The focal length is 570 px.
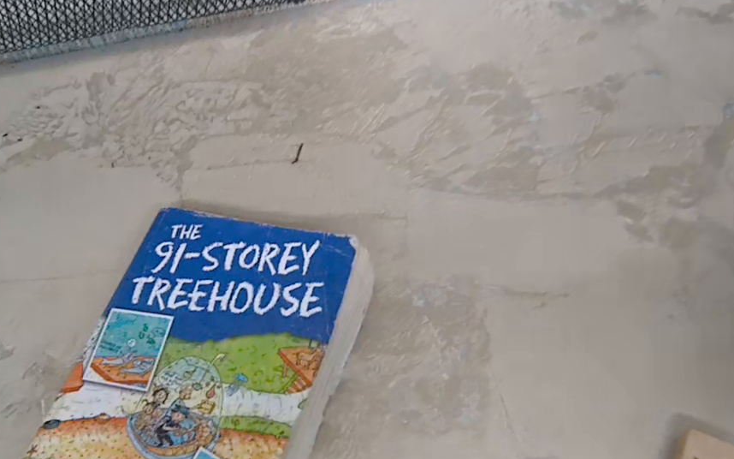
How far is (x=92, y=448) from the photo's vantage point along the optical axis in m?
0.256

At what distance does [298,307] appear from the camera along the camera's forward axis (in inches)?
10.79

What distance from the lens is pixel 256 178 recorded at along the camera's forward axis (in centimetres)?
36.6

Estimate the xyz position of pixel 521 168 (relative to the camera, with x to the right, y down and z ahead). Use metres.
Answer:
(0.088, -0.031, 0.345)

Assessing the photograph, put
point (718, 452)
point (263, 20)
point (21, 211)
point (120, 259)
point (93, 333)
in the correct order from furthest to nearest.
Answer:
point (263, 20) > point (21, 211) > point (120, 259) > point (93, 333) > point (718, 452)

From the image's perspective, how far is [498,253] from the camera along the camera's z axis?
31.6 centimetres

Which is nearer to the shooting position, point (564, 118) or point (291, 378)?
point (291, 378)

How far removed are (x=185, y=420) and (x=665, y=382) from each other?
0.225 meters

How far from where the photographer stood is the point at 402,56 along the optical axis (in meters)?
0.406

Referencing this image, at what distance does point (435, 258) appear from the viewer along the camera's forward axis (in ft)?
1.047

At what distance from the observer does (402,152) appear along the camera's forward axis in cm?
36.1

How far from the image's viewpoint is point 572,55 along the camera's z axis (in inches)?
15.26

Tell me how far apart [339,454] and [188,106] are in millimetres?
255

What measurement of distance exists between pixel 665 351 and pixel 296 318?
178 millimetres

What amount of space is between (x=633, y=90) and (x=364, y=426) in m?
0.249

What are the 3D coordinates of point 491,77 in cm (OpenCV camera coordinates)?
(7.8, -8.8, 38.6)

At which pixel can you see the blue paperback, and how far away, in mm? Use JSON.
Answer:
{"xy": [171, 447], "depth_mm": 248}
